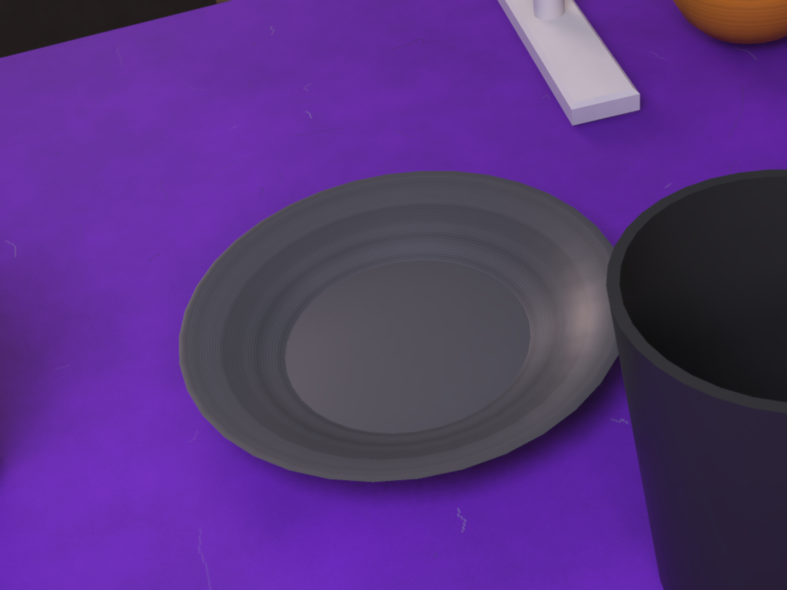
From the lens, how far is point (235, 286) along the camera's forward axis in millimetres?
436

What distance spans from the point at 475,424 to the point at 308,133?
20.3 cm

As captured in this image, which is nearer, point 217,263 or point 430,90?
point 217,263

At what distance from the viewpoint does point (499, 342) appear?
41.3 cm

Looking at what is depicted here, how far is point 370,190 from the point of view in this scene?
1.522ft

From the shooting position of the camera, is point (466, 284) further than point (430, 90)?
No

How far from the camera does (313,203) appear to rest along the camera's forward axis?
461mm

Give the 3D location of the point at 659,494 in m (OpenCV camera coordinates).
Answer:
(0.065, 0.049, 0.292)

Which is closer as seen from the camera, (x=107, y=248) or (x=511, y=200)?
(x=511, y=200)

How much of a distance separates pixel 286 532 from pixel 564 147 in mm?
216

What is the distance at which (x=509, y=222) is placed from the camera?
1.461 feet

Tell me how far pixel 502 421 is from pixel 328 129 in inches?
8.16

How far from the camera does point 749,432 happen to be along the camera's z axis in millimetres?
245

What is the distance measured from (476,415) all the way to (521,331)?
4.3 centimetres

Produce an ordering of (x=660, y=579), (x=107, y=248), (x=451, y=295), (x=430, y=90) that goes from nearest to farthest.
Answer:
(x=660, y=579) → (x=451, y=295) → (x=107, y=248) → (x=430, y=90)

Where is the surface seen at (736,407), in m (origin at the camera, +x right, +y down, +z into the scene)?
(0.070, 0.023, 0.242)

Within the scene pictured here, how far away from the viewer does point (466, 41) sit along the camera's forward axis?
0.576 meters

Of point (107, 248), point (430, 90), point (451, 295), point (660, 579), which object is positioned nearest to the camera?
point (660, 579)

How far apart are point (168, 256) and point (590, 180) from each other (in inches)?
6.82

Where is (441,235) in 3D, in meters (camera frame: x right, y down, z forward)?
(0.018, -0.023, 0.454)

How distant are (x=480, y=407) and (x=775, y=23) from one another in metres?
0.235

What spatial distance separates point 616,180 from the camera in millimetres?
479

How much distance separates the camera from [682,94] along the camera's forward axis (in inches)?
20.36
